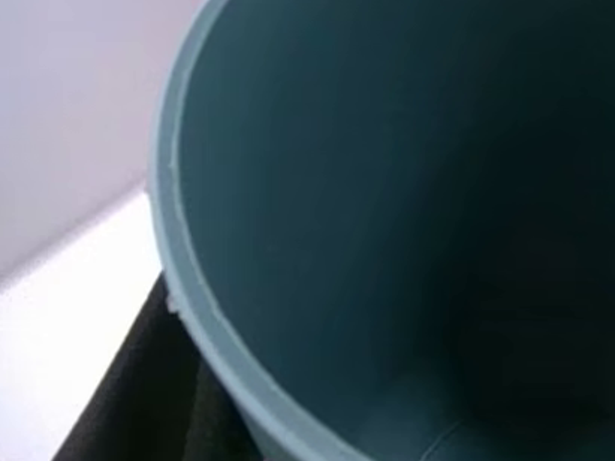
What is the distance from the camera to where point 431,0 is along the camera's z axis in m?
0.107

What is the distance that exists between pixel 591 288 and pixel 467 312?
0.020 metres

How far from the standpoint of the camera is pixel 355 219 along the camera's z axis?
0.122 meters

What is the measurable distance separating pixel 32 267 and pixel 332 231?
293 millimetres

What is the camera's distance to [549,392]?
0.537 feet

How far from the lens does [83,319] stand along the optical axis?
36.9 cm

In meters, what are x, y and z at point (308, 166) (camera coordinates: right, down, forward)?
(0.001, -0.007, 0.109)

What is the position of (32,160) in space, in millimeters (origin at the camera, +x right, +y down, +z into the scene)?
(-96, -25, 370)

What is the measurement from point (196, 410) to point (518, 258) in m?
0.068

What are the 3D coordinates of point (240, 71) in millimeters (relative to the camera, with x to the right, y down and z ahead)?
(-6, -15, 93)

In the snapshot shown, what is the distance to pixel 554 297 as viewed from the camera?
0.148 meters

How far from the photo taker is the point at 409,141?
0.121 meters

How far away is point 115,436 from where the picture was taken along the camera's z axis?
0.093 m

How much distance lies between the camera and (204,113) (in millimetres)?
87

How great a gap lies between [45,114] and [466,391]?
0.793 feet

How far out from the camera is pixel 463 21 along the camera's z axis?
110 millimetres

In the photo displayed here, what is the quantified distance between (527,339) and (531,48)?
60 millimetres
